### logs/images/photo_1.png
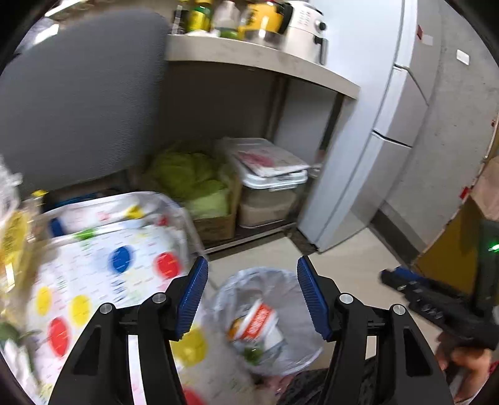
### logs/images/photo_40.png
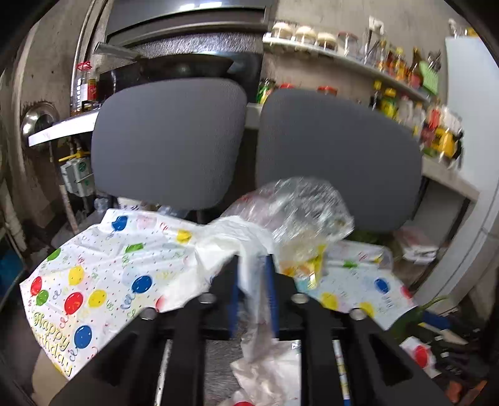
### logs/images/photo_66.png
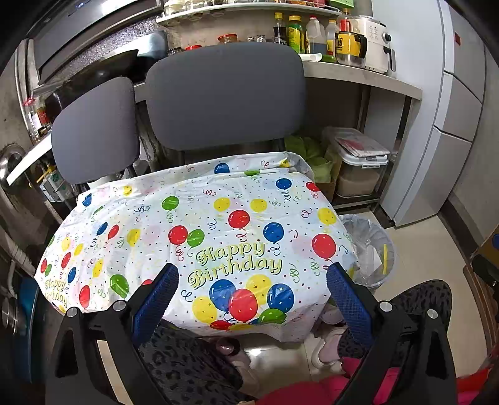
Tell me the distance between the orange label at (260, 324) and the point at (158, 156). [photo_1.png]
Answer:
~58.9 centimeters
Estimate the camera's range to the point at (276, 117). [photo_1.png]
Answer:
That's 86.9 centimeters.
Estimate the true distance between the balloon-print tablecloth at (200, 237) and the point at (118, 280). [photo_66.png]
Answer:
Straight line: 18.6 centimeters.
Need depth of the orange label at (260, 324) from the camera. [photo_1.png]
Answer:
Estimated at 37.1 centimeters.
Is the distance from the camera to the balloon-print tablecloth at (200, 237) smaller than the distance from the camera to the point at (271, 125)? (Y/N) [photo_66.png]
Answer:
Y
